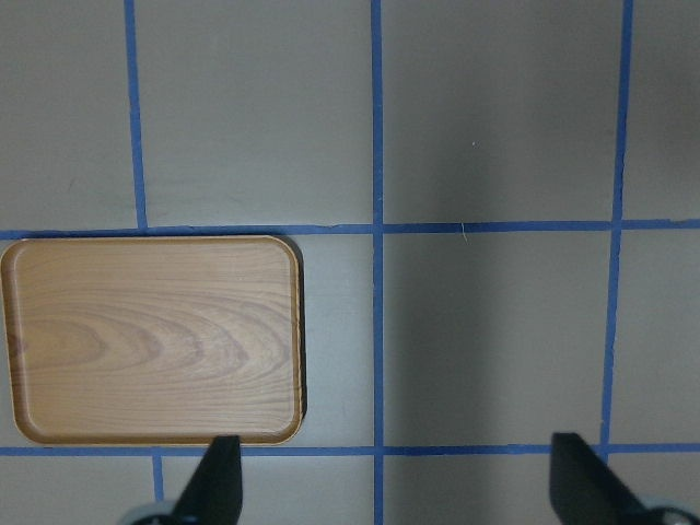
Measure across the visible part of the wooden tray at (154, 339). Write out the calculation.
Actual size ≈ 31.3 cm
Opposite edges: (7, 342), (300, 339)
Size in pixels = √((300 - 7)² + (342 - 339)²) = 293 px
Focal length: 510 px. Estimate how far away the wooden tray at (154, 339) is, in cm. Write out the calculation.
Distance = focal length × actual size / size in pixels = 510 × 31.3 / 293 = 54.5 cm
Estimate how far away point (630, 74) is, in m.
0.498
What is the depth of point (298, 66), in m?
0.502
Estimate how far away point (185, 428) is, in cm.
54.8
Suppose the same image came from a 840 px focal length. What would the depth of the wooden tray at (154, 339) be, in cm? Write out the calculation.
Distance = focal length × actual size / size in pixels = 840 × 31.3 / 293 = 89.7 cm
